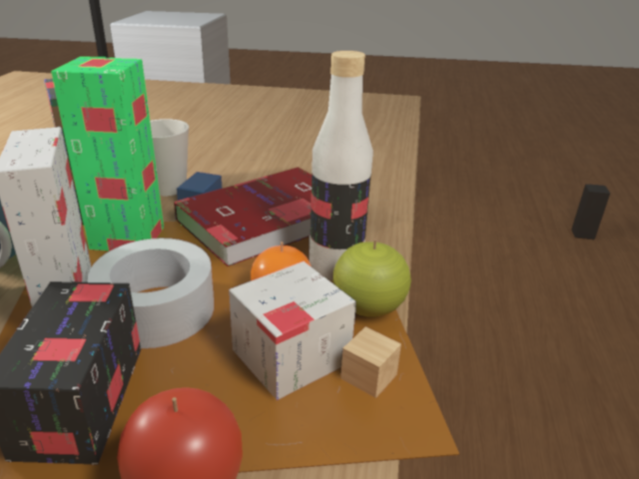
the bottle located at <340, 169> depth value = 529 millimetres
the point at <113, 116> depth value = 544 millimetres
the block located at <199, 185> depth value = 739 millimetres
